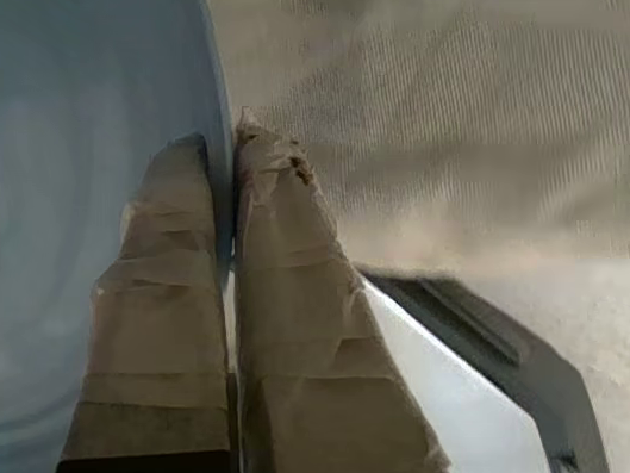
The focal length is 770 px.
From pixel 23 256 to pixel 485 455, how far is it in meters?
0.359

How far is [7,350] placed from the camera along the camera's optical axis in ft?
0.644

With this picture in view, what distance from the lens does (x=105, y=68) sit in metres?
0.164

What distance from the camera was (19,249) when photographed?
19.1cm

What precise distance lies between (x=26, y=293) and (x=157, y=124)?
2.54 inches

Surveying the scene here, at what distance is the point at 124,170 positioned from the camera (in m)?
0.173

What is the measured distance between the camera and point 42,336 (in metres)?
0.194

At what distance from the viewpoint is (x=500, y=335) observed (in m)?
0.498

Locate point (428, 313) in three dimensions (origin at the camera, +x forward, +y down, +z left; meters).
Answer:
(0.474, 0.045, -0.063)

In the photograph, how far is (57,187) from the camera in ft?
0.599

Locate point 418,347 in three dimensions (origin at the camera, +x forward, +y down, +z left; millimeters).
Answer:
(467, 63, -57)

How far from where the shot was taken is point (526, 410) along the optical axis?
46.9cm

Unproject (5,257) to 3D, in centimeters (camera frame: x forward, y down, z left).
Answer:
(19.2, 0.6, 8.2)

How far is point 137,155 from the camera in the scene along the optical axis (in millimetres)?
170
